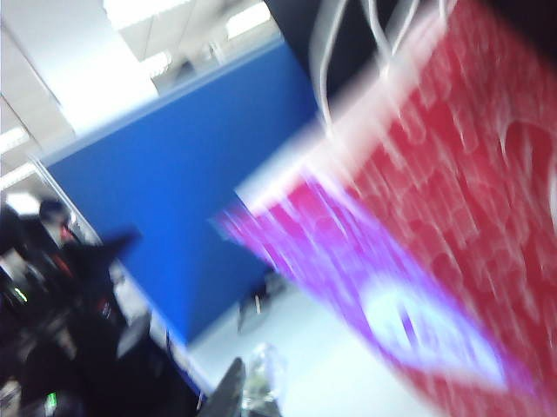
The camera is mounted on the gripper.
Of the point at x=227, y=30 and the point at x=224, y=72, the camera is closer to the point at x=224, y=72.
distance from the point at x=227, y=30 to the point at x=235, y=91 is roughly 228.1 in
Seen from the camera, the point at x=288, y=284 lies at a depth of 31.1 in.
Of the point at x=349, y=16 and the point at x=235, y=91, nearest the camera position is the point at x=349, y=16.
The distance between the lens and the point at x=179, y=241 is 31.2 in.
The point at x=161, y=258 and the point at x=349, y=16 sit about 21.3 in from each other.
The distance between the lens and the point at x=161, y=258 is 30.5 in.
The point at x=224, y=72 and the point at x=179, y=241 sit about 14.8 in from each other.
